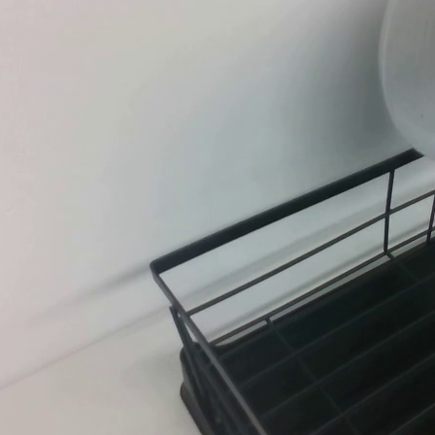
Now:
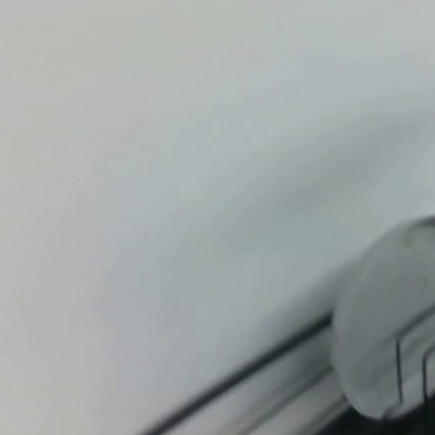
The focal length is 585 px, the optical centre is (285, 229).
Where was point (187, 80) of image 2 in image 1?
out of view
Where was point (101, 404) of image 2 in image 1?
[130, 226]
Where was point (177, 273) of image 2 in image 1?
[227, 89]
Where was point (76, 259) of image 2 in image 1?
[115, 48]
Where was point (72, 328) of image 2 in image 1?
[105, 134]
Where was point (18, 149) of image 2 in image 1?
out of view
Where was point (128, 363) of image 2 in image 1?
[163, 186]
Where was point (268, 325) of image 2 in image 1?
[315, 170]
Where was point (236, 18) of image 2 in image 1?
out of view
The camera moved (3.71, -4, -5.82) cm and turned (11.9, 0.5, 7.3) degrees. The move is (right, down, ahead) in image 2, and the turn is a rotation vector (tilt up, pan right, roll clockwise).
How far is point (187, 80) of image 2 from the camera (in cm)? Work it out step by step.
Match in image 1: out of view, so can't triangulate
Depth ~ 42.3 cm
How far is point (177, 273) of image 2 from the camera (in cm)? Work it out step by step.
Match in image 1: (227, 89)
Lens distortion: small
Without the rotation = (227, 89) rotated by (-11.9, -0.5, -7.3) degrees = (214, 221)
Disparity in y = 221 - 273 = -52 px
Pixels from centre = 221 - 229 = -8 px
Depth = (focal length * move down - pixels from centre * move ahead) / disparity = (585 * (-4) - (-8) * (-5.82)) / (-52) = (-2340 - 46.56) / (-52) = -2386.56 / (-52) = 45.9 cm
